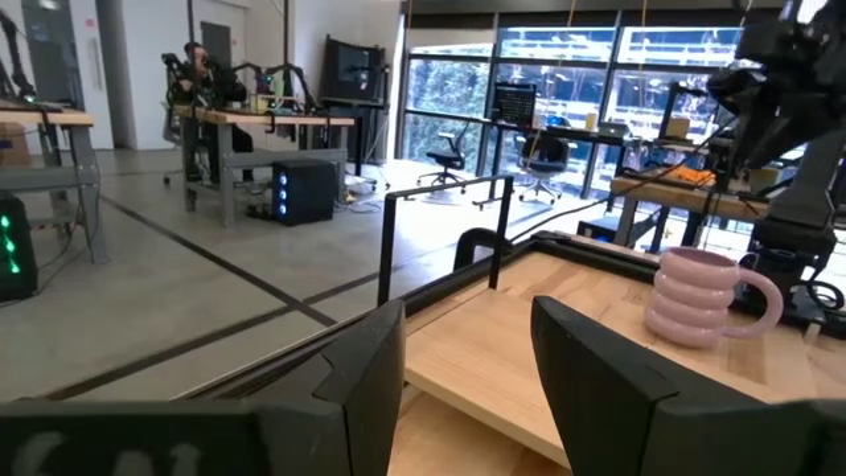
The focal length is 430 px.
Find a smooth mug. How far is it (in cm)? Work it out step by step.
Position in the image: (697, 277)
Edges: (655, 287), (777, 321)
Span in the image = √((777 − 655)² + (321 − 287)²) = 127 px
Real span ≈ 15.3 cm
Distance = focal length × real span / span in the image = 430 × 15.3 / 127 = 51.8 cm
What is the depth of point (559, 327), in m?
0.087
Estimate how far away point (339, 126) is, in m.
3.341
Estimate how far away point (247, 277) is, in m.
2.293
